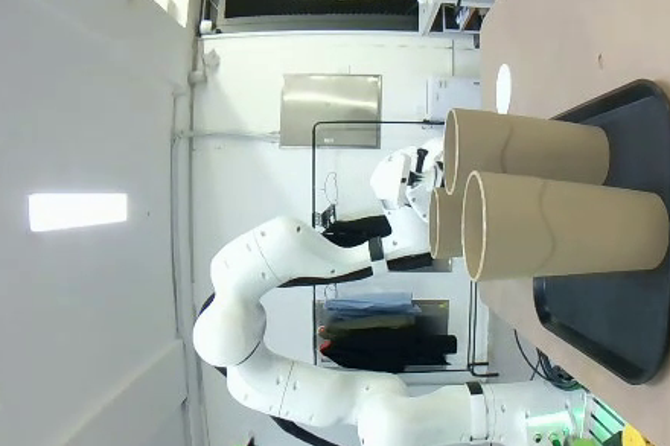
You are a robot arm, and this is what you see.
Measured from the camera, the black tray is 51cm away.
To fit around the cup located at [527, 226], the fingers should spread 7cm.
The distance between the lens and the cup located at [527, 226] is 39cm.
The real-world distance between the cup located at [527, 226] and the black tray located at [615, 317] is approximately 18cm.
